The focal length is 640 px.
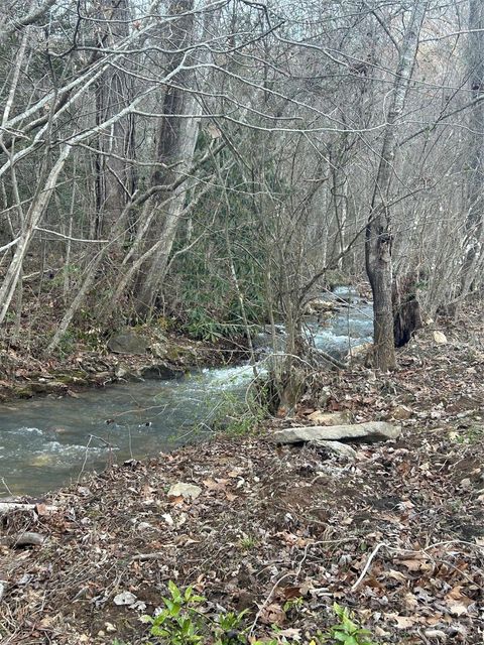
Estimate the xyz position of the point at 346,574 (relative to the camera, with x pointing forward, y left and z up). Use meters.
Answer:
(3.75, -0.61, -1.48)

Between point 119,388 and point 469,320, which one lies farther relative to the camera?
point 469,320

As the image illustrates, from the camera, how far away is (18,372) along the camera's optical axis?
973 cm

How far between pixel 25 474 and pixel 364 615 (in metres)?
4.41

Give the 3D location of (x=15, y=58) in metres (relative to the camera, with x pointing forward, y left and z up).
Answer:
(7.78, 2.74, 3.20)

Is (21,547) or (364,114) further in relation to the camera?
(364,114)

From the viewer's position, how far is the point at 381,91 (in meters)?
8.84

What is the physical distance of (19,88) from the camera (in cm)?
895

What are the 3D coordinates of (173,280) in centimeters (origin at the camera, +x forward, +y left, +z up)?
(1318, 140, 86)

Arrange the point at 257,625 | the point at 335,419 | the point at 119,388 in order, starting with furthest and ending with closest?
the point at 119,388 > the point at 335,419 > the point at 257,625

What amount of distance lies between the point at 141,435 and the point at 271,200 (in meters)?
3.33

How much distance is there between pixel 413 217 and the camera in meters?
11.3

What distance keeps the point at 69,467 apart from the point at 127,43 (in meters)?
4.42

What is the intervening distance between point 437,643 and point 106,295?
9675 mm

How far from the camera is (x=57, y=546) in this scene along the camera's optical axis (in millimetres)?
4547

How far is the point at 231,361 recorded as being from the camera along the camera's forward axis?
11.3m

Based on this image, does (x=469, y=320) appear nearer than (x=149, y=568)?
No

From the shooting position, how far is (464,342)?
35.5ft

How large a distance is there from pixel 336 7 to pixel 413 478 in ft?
18.5

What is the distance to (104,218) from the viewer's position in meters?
12.6

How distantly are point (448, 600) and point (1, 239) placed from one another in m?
11.5

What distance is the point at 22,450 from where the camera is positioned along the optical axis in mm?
7336

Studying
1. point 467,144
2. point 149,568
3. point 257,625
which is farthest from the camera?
point 467,144
